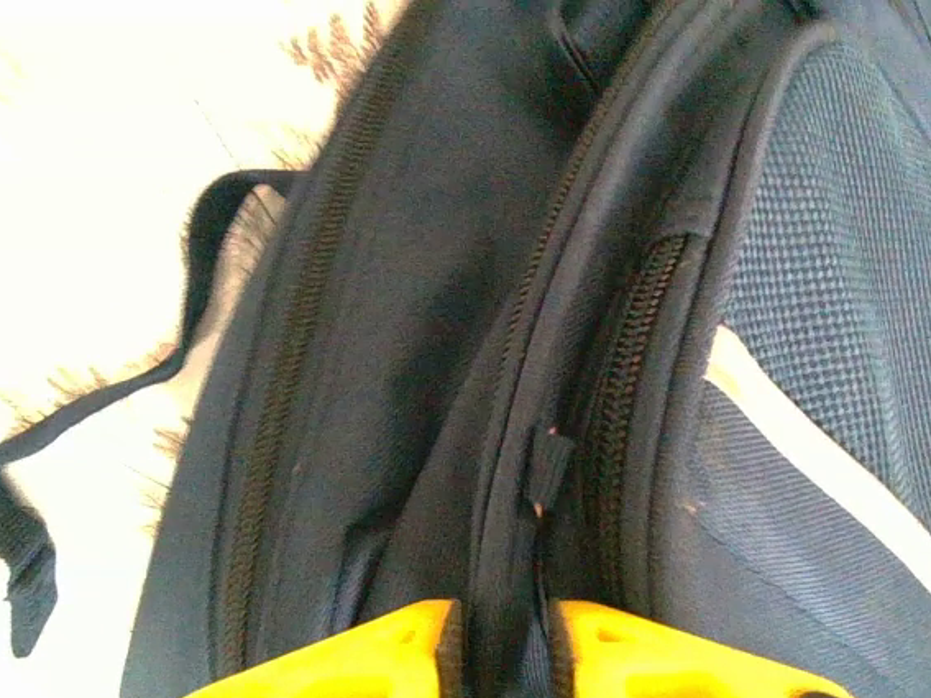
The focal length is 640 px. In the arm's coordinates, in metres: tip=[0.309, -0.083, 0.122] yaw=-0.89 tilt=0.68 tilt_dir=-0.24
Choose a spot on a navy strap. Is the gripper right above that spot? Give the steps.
Navy strap: pixel (10, 526)
Spot straight below the gripper: (509, 627)
Error right in the image ~ -0.070 m
Error up in the image ~ 0.001 m
Image right, in the arm's axes = (cos(yaw), sin(yaw)) = (cos(-0.89), sin(-0.89)) = (0.629, -0.777)
Image up, in the arm's axes = (-sin(yaw), cos(yaw)) = (0.777, 0.629)
Move = error right * image right + error up * image up = -0.070 * (0.629, -0.777) + 0.001 * (0.777, 0.629) = (-0.043, 0.055) m
Target = tip + move = (0.309, -0.083) + (-0.043, 0.055) = (0.266, -0.028) m
Length of the move = sqrt((-0.043)**2 + 0.055**2) = 0.070 m
Lined up (within 0.02 m)? 0.070 >= 0.02, so no
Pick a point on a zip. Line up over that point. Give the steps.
Zip: pixel (605, 444)
Spot straight below the gripper: (509, 627)
Error right in the image ~ 0.015 m
Error up in the image ~ 0.026 m
Image right, in the arm's axes = (cos(yaw), sin(yaw)) = (cos(-0.89), sin(-0.89)) = (0.629, -0.777)
Image up, in the arm's axes = (-sin(yaw), cos(yaw)) = (0.777, 0.629)
Move = error right * image right + error up * image up = 0.015 * (0.629, -0.777) + 0.026 * (0.777, 0.629) = (0.030, 0.005) m
Target = tip + move = (0.309, -0.083) + (0.030, 0.005) = (0.339, -0.078) m
Length of the move = sqrt(0.030**2 + 0.005**2) = 0.030 m
Lined up before the move (within 0.02 m)? 0.030 >= 0.02, so no
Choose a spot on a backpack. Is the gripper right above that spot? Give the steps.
Backpack: pixel (628, 312)
Spot straight below the gripper: (509, 627)
Error right in the image ~ 0.021 m
Error up in the image ~ 0.046 m
Image right, in the arm's axes = (cos(yaw), sin(yaw)) = (cos(-0.89), sin(-0.89)) = (0.629, -0.777)
Image up, in the arm's axes = (-sin(yaw), cos(yaw)) = (0.777, 0.629)
Move = error right * image right + error up * image up = 0.021 * (0.629, -0.777) + 0.046 * (0.777, 0.629) = (0.049, 0.013) m
Target = tip + move = (0.309, -0.083) + (0.049, 0.013) = (0.358, -0.070) m
Length of the move = sqrt(0.049**2 + 0.013**2) = 0.051 m
Lined up (within 0.02 m)? 0.051 >= 0.02, so no
